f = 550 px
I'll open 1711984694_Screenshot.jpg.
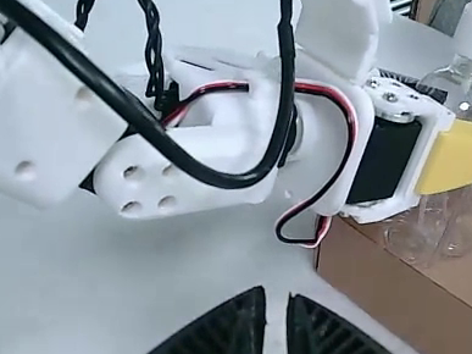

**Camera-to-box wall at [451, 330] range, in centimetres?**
~24.5 cm

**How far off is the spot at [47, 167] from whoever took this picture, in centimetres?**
~14.0 cm

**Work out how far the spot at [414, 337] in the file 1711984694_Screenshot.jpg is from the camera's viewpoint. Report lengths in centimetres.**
~26.9 cm

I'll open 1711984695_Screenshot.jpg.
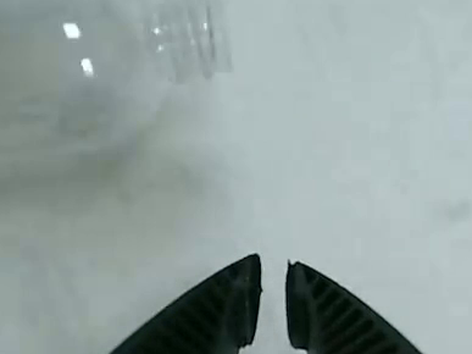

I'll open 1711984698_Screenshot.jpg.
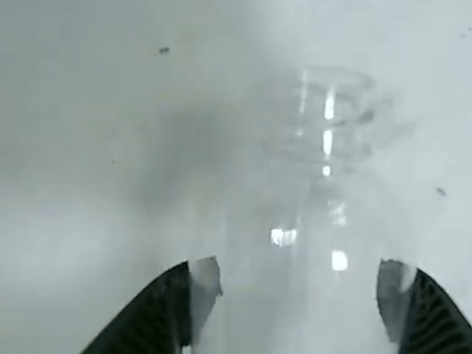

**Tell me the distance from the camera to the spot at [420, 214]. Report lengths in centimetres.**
~14.9 cm

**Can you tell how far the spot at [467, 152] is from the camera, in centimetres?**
~14.5 cm

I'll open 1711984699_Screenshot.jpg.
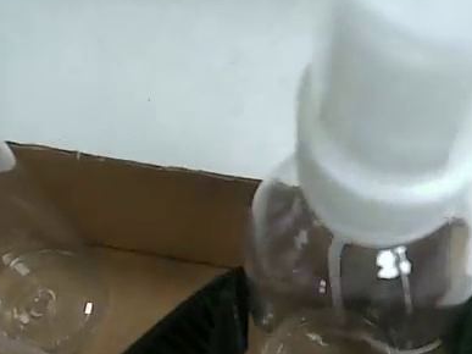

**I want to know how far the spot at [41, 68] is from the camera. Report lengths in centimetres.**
~24.7 cm

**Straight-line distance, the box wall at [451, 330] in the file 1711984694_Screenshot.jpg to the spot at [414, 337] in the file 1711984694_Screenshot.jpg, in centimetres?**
~2.8 cm

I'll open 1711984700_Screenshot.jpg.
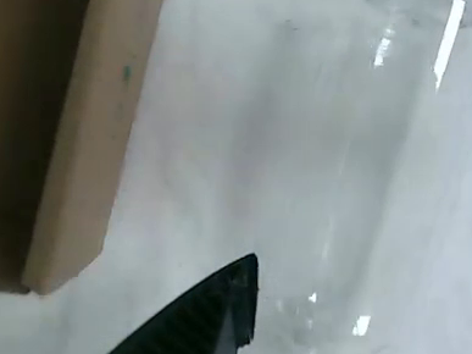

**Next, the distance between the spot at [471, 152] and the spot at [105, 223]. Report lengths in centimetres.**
~11.5 cm

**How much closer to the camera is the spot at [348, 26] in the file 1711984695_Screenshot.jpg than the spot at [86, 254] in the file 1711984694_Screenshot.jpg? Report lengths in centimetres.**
15.9 cm

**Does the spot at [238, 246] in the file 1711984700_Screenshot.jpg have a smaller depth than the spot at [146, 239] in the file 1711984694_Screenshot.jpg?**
yes

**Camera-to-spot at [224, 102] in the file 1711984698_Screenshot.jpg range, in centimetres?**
~14.1 cm

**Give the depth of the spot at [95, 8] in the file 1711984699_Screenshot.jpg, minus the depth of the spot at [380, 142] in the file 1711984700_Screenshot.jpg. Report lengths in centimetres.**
9.5 cm

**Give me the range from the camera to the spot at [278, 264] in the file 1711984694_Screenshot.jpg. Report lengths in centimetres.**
~30.5 cm

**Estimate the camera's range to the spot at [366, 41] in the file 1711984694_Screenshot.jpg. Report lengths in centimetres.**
~17.0 cm

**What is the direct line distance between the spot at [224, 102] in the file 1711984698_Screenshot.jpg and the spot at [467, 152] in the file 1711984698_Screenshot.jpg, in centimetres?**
~6.7 cm

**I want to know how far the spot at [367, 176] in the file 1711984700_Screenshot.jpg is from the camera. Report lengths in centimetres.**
~16.9 cm

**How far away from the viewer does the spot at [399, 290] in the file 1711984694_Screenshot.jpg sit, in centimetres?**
~26.2 cm

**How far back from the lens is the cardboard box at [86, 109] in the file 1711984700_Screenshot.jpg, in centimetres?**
~11.4 cm

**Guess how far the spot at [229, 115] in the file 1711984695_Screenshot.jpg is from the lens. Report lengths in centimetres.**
~15.7 cm

